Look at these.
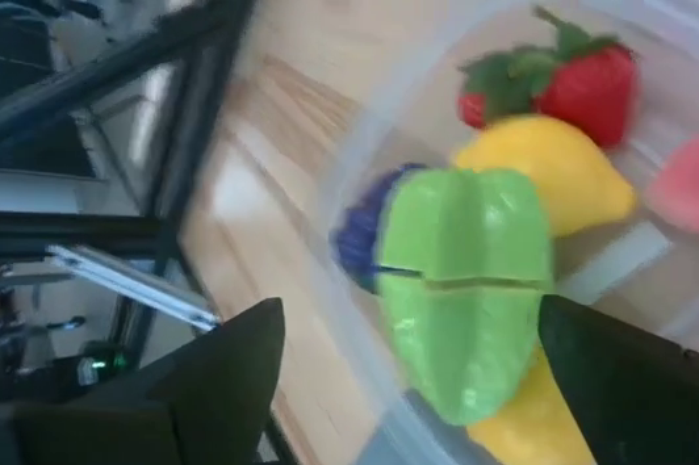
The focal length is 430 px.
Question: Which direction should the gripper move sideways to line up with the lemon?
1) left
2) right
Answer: 2

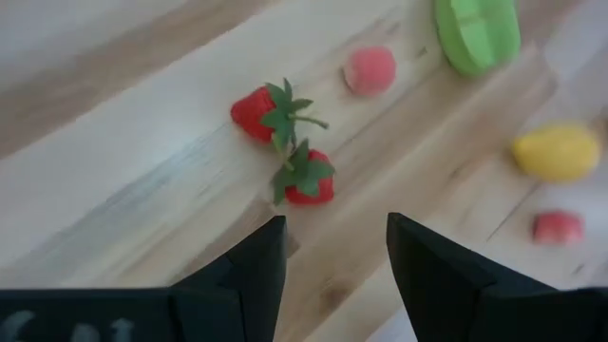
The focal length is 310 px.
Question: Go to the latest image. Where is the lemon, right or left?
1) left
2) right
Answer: 2

